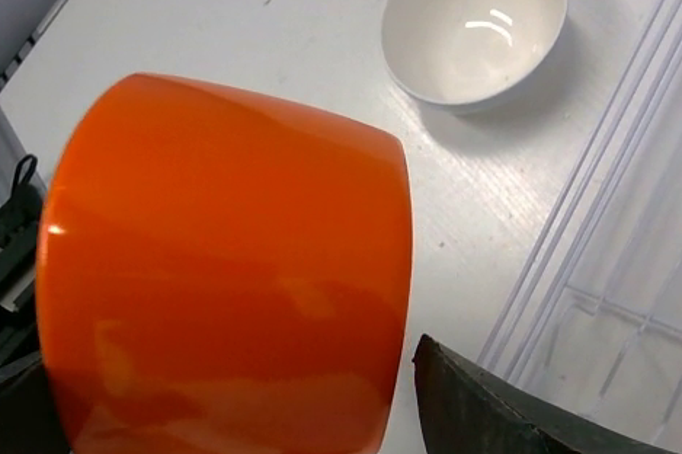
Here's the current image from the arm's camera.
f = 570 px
If this photo were rotated 180 degrees, would the orange bowl at pixel 226,240 end up right of centre?
yes

Would lifting the orange bowl at pixel 226,240 straight up in the picture leave it on the right side of the image?
no

